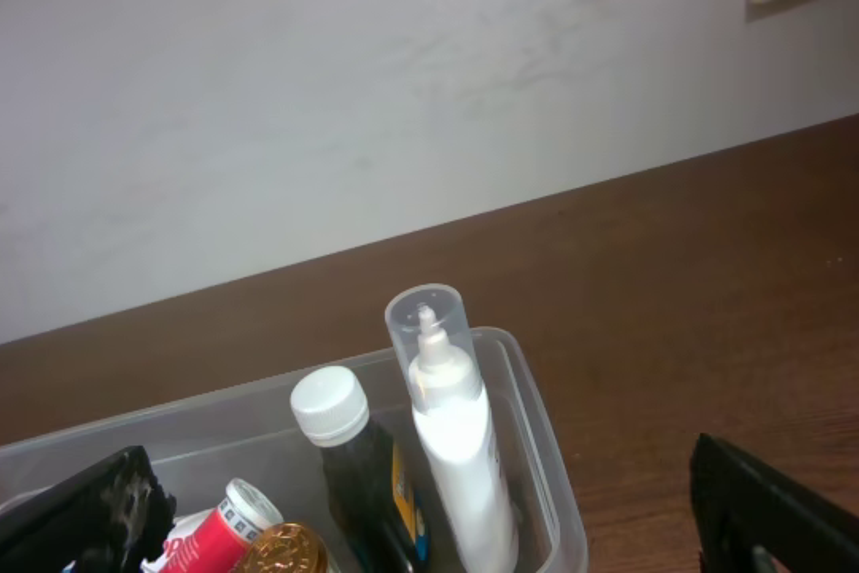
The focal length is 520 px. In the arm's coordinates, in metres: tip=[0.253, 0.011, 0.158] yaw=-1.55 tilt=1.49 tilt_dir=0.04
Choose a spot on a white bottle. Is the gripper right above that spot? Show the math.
White bottle: at (431, 341)
Where the gripper would land: below the image
Offset right in the image ≈ 0.001 m
Offset up in the image ≈ 0.093 m
Image right, in the arm's axes = (cos(yaw), sin(yaw)) = (cos(-1.55), sin(-1.55)) = (0.021, -1.000)
Image up, in the arm's axes = (-sin(yaw), cos(yaw)) = (1.000, 0.021)
Move = offset right · image right + offset up · image up = 0.001 · (0.021, -1.000) + 0.093 · (1.000, 0.021) = (0.093, 0.001) m
Goal = tip + move = (0.253, 0.011) + (0.093, 0.001) = (0.346, 0.012) m
Distance to move = √(0.093² + 0.001²) = 0.093 m
Lined up (within 0.02 m)? 0.093 ≥ 0.02, so no
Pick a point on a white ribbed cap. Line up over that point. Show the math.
White ribbed cap: at (330, 398)
Where the gripper would land: below the image
Offset right in the image ≈ -0.048 m
Offset up in the image ≈ 0.096 m
Image right, in the arm's axes = (cos(yaw), sin(yaw)) = (cos(-1.55), sin(-1.55)) = (0.021, -1.000)
Image up, in the arm's axes = (-sin(yaw), cos(yaw)) = (1.000, 0.021)
Move = offset right · image right + offset up · image up = -0.048 · (0.021, -1.000) + 0.096 · (1.000, 0.021) = (0.095, 0.050) m
Goal = tip + move = (0.253, 0.011) + (0.095, 0.050) = (0.348, 0.061) m
Distance to move = √(0.095² + 0.050²) = 0.107 m
Lined up already (within 0.02 m)? 0.107 ≥ 0.02, so no
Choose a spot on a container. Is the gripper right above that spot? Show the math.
Container: at (223, 435)
Where the gripper would land: below the image
Offset right in the image ≈ -0.129 m
Offset up in the image ≈ 0.137 m
Image right, in the arm's axes = (cos(yaw), sin(yaw)) = (cos(-1.55), sin(-1.55)) = (0.021, -1.000)
Image up, in the arm's axes = (-sin(yaw), cos(yaw)) = (1.000, 0.021)
Move = offset right · image right + offset up · image up = -0.129 · (0.021, -1.000) + 0.137 · (1.000, 0.021) = (0.134, 0.132) m
Goal = tip + move = (0.253, 0.011) + (0.134, 0.132) = (0.387, 0.143) m
Distance to move = √(0.134² + 0.132²) = 0.188 m
Lined up (within 0.02 m)? 0.188 ≥ 0.02, so no
